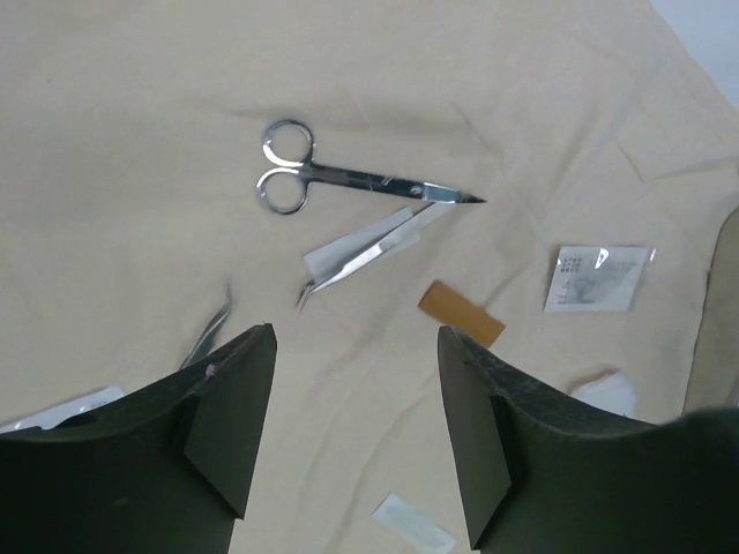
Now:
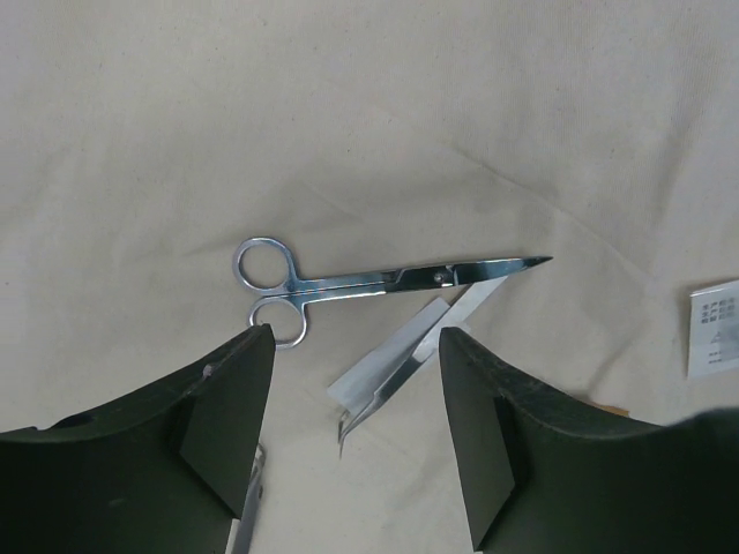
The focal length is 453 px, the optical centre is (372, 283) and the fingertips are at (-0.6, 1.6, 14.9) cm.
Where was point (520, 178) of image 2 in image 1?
[484, 137]
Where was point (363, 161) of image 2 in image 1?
[392, 89]
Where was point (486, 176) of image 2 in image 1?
[464, 129]
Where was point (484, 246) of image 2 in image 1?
[449, 176]
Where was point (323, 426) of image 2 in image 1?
[289, 288]
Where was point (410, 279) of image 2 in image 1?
[393, 186]
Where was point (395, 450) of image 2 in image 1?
[337, 323]
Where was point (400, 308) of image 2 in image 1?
[378, 206]
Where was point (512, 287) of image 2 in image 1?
[456, 215]
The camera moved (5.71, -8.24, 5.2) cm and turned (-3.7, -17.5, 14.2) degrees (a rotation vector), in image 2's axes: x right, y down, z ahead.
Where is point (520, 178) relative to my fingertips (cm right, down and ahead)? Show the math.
Match in image 1: (484, 137)
Lens distortion: small
Corrected for the turn = (484, 137) rotated by (3.7, 17.5, -14.2) degrees = (600, 38)
Parallax in y = 38 − 178 = -140 px
Pixels from centre = 38 − 283 = -245 px
Depth = (focal length × move down − pixels from centre × move ahead) / parallax = (453 × (-8.24) − (-245) × 5.2) / (-140) = (-3732.72 − (-1274)) / (-140) = -2458.72 / (-140) = 17.6 cm
Right of the camera = (x − centre x) × depth / focal length = (520 − 372) × 17.6 / 453 = 5.8 cm
Down from the camera = (y − centre y) × depth / focal length = (178 − 283) × 17.6 / 453 = -4.1 cm
Offset = (right, down, depth) − fingertips = (5.8, -4.1, 17.6) − (-0.6, 1.6, 14.9) = (6.4, -5.7, 2.7) cm
If I closed now, would that point be between the fingertips? no
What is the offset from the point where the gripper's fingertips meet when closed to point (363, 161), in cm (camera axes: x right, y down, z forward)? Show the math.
Match in image 1: (392, 89)
Lens distortion: small
Corrected for the turn = (392, 89) rotated by (3.7, 17.5, -14.2) degrees = (481, 27)
Parallax in y = 27 − 161 = -134 px
Pixels from centre = 27 − 283 = -256 px
Depth = (focal length × move down − pixels from centre × move ahead) / parallax = (453 × (-8.24) − (-256) × 5.2) / (-134) = (-3732.72 − (-1331.2)) / (-134) = -2401.52 / (-134) = 17.9 cm
Right of the camera = (x − centre x) × depth / focal length = (363 − 372) × 17.9 / 453 = -0.4 cm
Down from the camera = (y − centre y) × depth / focal length = (161 − 283) × 17.9 / 453 = -4.8 cm
Offset = (right, down, depth) − fingertips = (-0.4, -4.8, 17.9) − (-0.6, 1.6, 14.9) = (0.2, -6.4, 3.0) cm
If I closed now, would that point be between the fingertips? no
